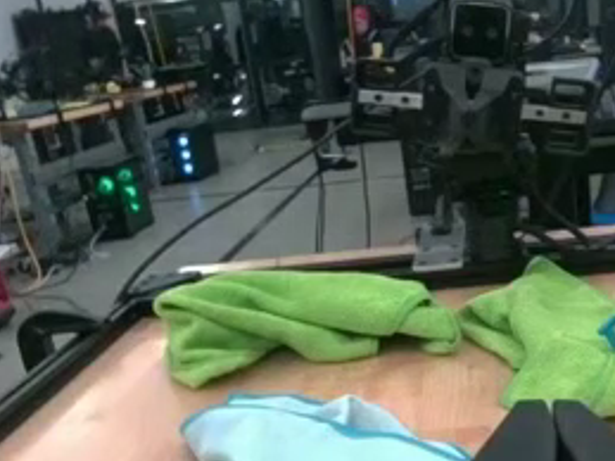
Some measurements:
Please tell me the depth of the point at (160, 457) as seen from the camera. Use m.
0.532 m
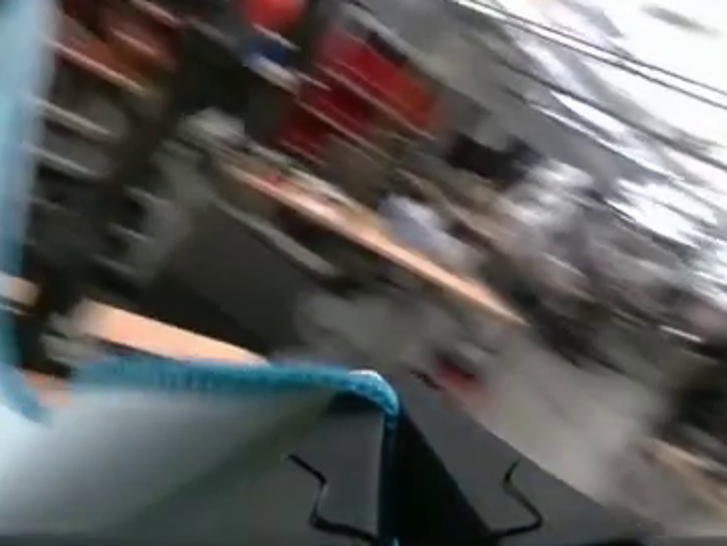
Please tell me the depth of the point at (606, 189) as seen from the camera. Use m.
4.470 m
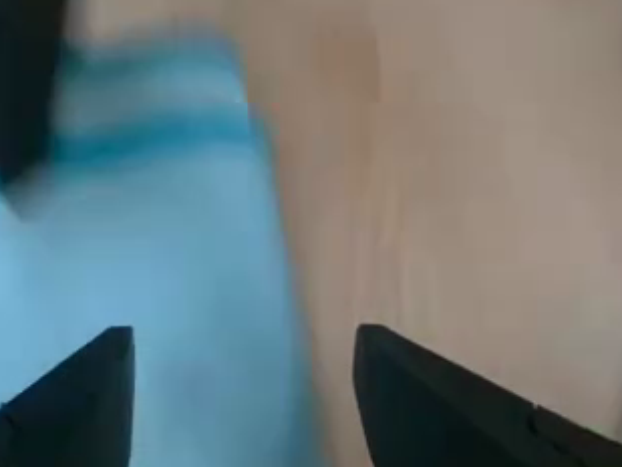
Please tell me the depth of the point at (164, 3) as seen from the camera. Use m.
0.163 m
